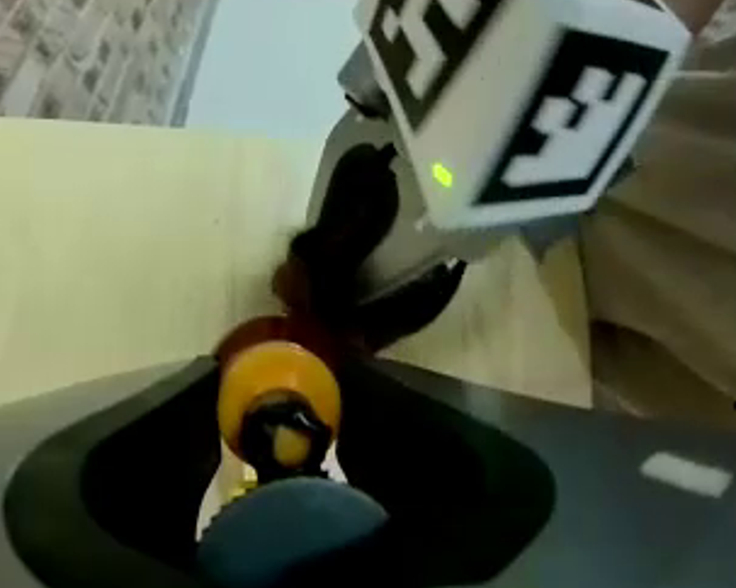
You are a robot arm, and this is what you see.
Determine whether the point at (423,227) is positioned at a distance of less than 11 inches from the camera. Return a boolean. True
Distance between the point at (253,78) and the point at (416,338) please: Somewhere around 44.3 inches.
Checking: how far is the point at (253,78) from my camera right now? I'd say 40.3 inches.
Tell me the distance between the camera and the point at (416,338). Estimated at 10.5 inches.
